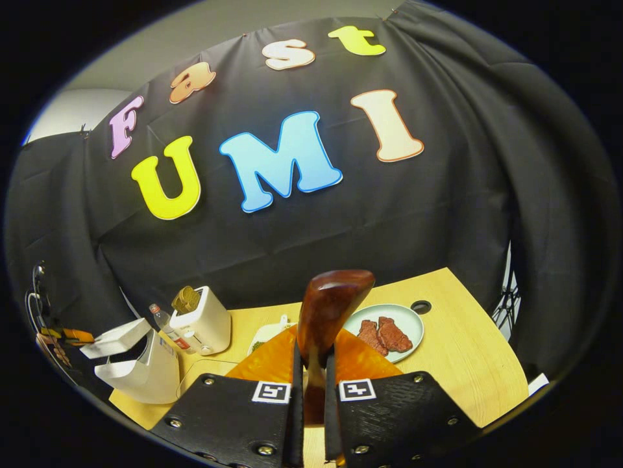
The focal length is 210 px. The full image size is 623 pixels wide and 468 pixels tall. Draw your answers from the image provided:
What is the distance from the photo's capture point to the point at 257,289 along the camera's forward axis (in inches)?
30.32

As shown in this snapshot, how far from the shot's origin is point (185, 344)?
0.478m

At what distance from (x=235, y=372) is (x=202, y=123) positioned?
820 millimetres

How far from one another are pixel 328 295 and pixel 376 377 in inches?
2.14

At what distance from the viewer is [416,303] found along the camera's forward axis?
462 mm

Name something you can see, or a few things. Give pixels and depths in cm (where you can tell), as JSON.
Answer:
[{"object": "rice cooker", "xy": [135, 364]}, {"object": "glossy brown wooden spoon", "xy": [328, 312], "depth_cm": 8.1}]

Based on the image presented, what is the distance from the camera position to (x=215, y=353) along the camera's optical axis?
0.491 metres

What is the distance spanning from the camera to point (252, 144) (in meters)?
0.621

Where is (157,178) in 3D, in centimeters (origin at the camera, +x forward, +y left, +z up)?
(61.9, 59.7, 25.0)

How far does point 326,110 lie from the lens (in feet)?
1.918

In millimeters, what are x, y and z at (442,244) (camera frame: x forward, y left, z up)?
(634, -465, -40)

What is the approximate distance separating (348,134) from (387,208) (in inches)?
12.14

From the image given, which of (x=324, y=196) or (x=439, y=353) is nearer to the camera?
(x=439, y=353)

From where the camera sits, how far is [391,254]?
0.677 meters

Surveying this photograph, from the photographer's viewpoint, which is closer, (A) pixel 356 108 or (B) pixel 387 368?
(B) pixel 387 368

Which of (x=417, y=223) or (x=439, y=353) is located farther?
(x=417, y=223)

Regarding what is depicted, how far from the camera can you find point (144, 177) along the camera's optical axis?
61.0 cm

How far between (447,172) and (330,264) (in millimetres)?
558
